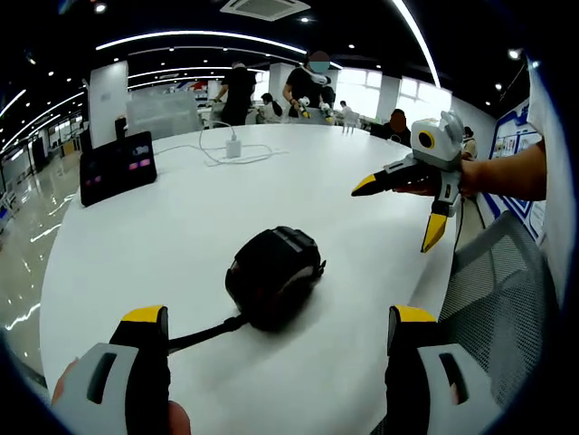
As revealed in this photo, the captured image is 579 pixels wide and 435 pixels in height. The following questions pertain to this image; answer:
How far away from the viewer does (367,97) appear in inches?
180.76

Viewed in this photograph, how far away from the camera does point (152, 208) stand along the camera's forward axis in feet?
1.010

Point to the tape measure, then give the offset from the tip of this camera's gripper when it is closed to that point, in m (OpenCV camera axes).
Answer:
(274, 274), offset (-0.011, -0.021, 0.012)

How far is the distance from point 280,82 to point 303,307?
21.115 feet

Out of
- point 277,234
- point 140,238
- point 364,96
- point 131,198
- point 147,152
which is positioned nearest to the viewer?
point 277,234

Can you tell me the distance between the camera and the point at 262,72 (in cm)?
534.2

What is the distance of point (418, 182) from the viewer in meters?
0.230

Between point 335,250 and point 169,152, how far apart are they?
0.681 m

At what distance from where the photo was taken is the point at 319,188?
0.434 meters

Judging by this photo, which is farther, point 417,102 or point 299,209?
point 417,102

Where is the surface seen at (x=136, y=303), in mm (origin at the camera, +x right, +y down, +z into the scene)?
(-176, 98, 159)

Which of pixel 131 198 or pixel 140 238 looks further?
pixel 131 198

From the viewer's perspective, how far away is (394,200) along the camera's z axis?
435 millimetres

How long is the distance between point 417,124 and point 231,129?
1.028m

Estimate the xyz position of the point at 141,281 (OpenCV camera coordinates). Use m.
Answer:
(-0.183, 0.078, 0.184)

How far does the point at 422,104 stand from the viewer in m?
3.498

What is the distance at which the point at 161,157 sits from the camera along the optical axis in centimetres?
56.0

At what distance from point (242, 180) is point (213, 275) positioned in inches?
10.43
